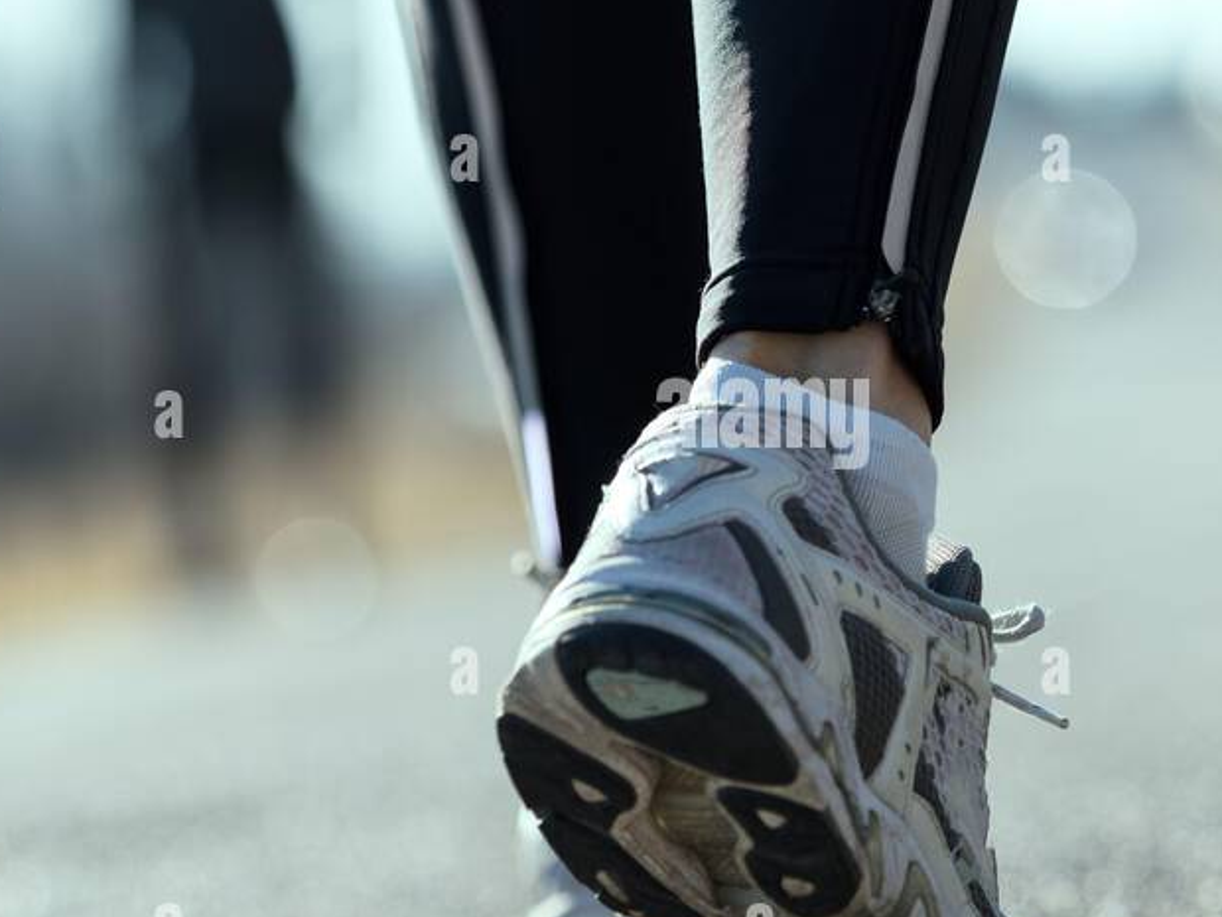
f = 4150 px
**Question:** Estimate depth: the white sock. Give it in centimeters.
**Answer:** 121.7 centimetres

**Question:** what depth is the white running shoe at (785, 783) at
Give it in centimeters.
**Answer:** 115.3 centimetres

